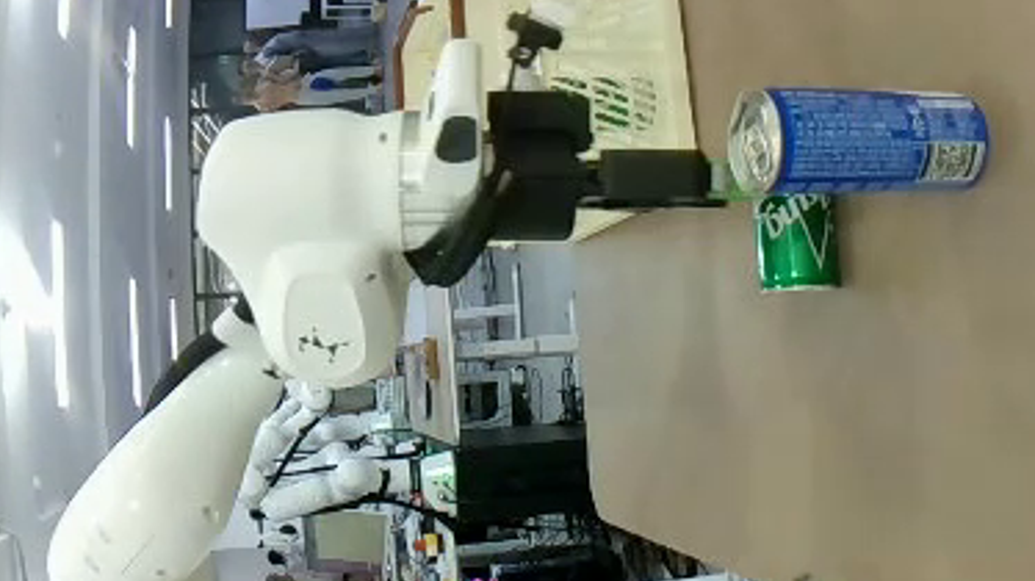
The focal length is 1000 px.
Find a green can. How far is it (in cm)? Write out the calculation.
Pixel: (792, 244)
Endpoints: (757, 245), (837, 239)
Size in the image = √((837 − 757)² + (245 − 239)²) = 80 px
Real size ≈ 5.3 cm
Depth = focal length × real size ÷ size in the image = 1000 × 5.3 ÷ 80 = 66.2 cm
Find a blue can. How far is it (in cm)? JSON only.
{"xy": [862, 136], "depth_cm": 46.2}
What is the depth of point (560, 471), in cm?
325.0
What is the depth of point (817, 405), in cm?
68.2
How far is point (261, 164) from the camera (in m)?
0.565
